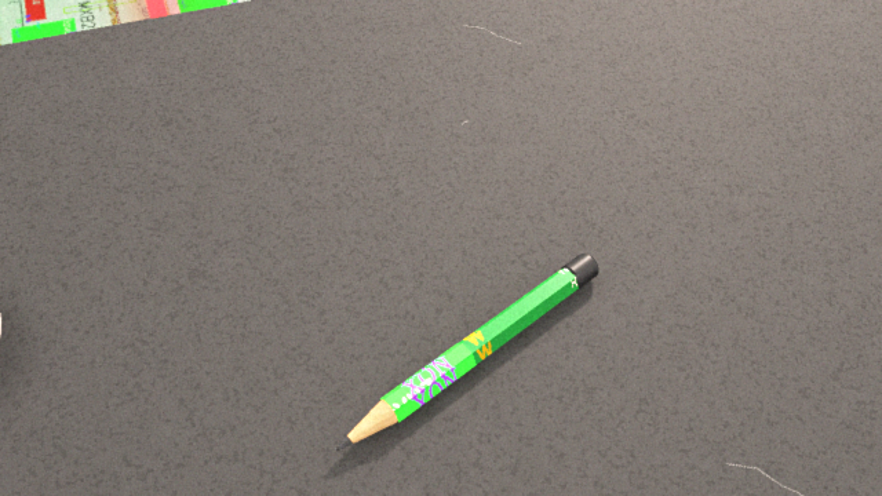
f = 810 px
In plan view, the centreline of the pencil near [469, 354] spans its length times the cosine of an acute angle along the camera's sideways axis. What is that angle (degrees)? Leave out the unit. 40
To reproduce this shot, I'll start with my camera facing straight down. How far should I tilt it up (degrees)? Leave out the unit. 37
